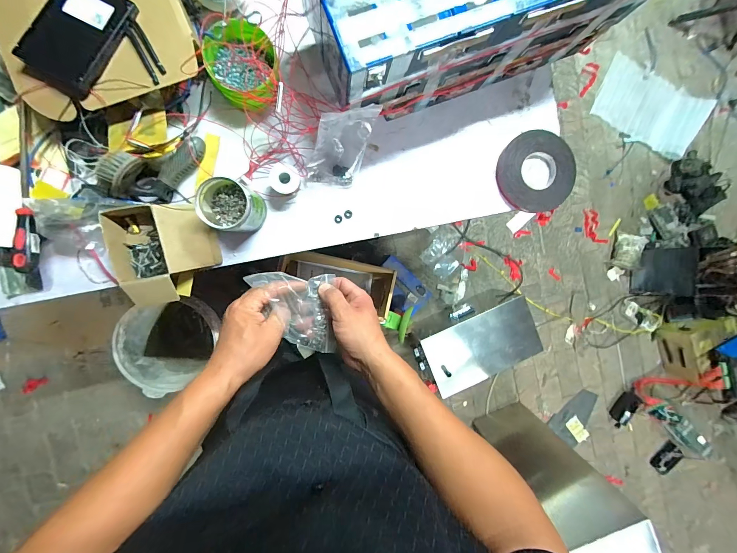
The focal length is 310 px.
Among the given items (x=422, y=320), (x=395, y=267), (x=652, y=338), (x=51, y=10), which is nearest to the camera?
(x=51, y=10)

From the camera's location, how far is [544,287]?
1494 mm

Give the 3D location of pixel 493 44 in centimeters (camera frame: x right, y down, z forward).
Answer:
(19.2, -35.8, 47.9)

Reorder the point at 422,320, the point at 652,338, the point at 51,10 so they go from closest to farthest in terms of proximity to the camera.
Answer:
1. the point at 51,10
2. the point at 422,320
3. the point at 652,338

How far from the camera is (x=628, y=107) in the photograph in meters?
1.512

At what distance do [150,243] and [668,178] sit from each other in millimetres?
2217

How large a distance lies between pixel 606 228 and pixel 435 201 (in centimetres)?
133.8

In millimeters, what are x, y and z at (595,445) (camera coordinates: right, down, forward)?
(1135, 843, 1551)

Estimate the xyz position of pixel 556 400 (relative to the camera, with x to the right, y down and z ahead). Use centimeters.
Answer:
(91.2, 60.2, 150.4)

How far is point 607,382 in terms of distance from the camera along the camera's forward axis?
1.524m

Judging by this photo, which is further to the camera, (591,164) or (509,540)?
(591,164)

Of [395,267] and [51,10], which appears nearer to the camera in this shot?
[51,10]

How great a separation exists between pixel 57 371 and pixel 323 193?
1441 millimetres

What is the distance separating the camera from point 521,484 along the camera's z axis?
33.6 cm

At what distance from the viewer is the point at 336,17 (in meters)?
0.399

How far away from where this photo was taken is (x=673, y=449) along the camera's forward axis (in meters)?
1.587

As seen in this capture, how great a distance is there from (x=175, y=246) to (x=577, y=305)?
166.9cm

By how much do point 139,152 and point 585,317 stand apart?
1.788 metres

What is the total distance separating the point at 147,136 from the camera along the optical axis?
0.512m

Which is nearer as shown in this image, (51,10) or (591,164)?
(51,10)

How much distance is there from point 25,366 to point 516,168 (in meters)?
1.857

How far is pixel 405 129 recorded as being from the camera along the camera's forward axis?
637 millimetres

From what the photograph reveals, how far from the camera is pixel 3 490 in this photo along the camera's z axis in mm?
1261
